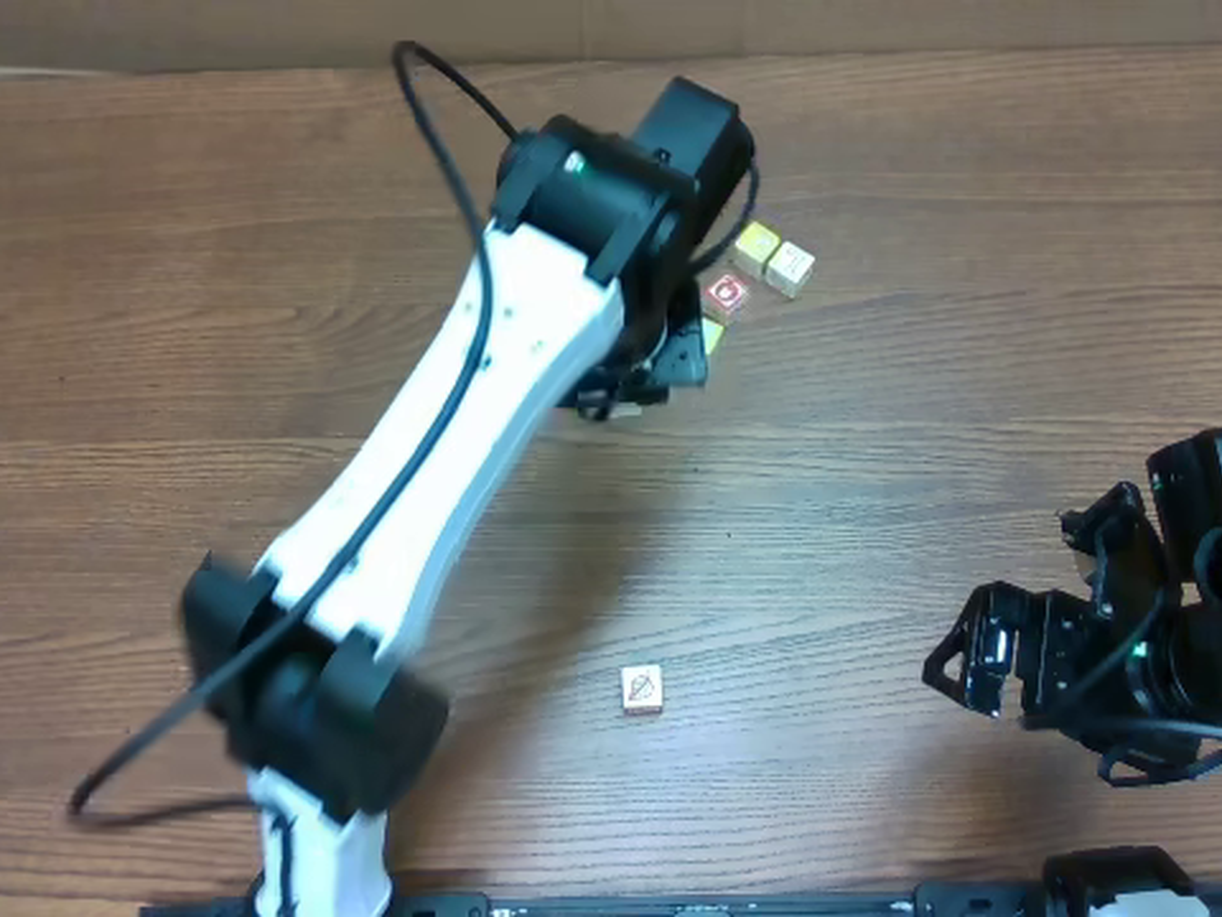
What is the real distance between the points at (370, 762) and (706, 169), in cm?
32.8
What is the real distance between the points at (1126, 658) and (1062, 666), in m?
0.034
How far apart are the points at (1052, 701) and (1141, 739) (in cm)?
5.6
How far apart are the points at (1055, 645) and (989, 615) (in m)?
0.035
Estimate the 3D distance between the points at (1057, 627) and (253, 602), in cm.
38.9
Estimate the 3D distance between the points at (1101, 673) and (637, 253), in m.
0.307
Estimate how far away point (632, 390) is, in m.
0.674
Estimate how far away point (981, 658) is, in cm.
58.8
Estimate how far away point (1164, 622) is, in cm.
55.0
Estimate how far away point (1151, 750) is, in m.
0.585
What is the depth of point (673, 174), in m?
0.504
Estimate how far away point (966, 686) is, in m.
0.592
